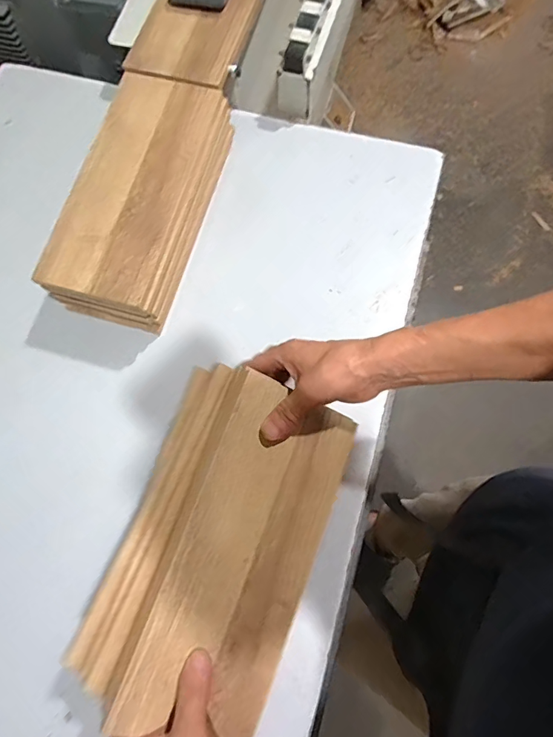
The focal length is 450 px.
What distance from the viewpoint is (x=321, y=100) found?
1540mm

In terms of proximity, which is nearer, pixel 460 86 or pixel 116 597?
pixel 116 597

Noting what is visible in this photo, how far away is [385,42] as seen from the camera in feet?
6.198

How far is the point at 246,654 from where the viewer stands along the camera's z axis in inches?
15.17

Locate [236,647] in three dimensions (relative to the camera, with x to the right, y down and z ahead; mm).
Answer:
(-34, 238, 381)

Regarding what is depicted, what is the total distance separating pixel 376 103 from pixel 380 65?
214mm

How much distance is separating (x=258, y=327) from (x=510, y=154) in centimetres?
167.5

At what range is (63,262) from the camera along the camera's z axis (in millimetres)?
499

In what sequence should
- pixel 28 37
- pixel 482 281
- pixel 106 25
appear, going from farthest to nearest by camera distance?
pixel 482 281
pixel 28 37
pixel 106 25

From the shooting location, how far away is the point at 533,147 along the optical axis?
173.1 centimetres

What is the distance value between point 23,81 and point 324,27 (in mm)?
468

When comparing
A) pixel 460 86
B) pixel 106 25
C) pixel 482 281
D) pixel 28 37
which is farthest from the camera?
pixel 460 86

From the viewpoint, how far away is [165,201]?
1.693ft

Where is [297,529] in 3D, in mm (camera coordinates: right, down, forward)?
(19, 149, 413)

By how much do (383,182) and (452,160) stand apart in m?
1.357

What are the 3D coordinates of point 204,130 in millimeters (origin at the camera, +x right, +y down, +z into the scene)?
(-89, -291, 546)

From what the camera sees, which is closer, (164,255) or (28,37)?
(164,255)

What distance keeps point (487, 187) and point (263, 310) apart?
150.3 cm

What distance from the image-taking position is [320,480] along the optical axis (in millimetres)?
427

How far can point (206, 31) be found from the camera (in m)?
0.578

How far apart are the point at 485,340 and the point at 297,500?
0.215m

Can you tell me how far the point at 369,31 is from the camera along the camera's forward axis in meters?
1.932
